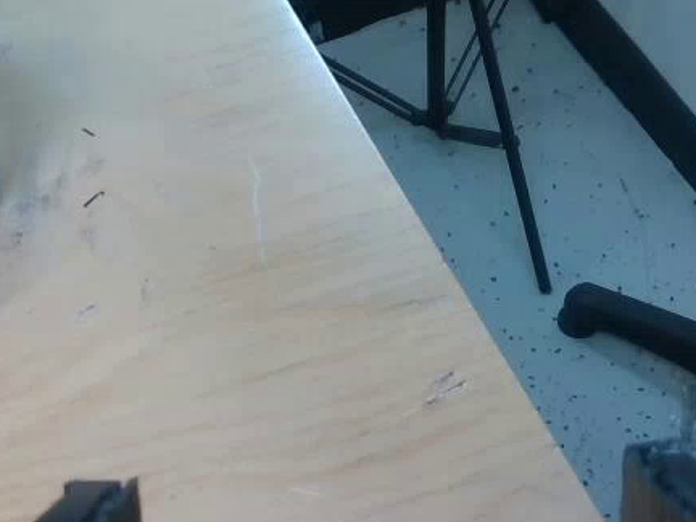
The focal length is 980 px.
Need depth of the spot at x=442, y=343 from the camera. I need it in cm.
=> The spot at x=442, y=343 has a depth from the camera of 33.1 centimeters.
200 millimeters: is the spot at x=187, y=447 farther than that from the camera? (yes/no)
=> yes
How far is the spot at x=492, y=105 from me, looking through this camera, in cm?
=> Along the camera's viewing axis, the spot at x=492, y=105 is 144.9 centimeters out.
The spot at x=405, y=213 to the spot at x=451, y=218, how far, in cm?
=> The spot at x=451, y=218 lies at a distance from the spot at x=405, y=213 of about 97.6 centimeters.
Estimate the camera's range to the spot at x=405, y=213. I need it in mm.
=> The depth of the spot at x=405, y=213 is 367 millimeters.
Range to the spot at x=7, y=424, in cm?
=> The spot at x=7, y=424 sits 32.3 centimeters from the camera.
